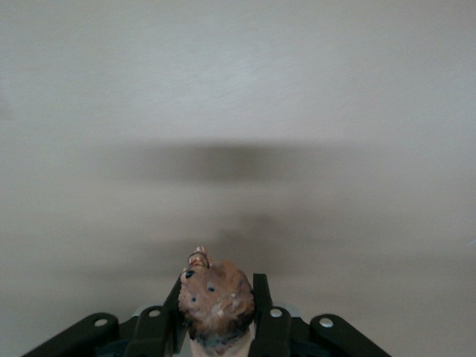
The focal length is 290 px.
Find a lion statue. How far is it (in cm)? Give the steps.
Position in the image: (216, 301)
Edge pixels: (178, 301), (253, 301)
Apparent size = 253 - 178 = 75 px
Real size ≈ 3.4 cm
Distance from the camera = focal length · real size / apparent size = 290 · 3.4 / 75 = 13.1 cm
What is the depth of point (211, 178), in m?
0.22
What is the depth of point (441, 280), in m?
0.25
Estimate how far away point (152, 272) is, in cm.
23.9
